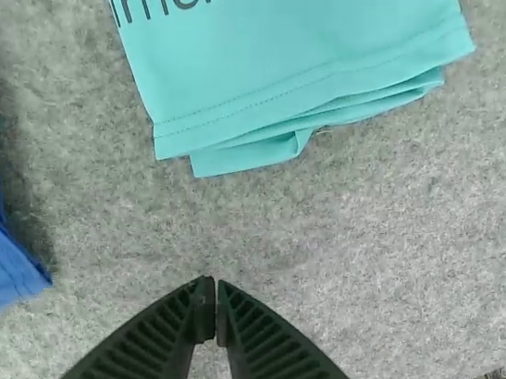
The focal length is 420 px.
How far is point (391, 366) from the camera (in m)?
0.271
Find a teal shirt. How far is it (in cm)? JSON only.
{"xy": [290, 74], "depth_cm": 18.9}
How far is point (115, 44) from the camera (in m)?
0.209
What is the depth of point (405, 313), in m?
0.259
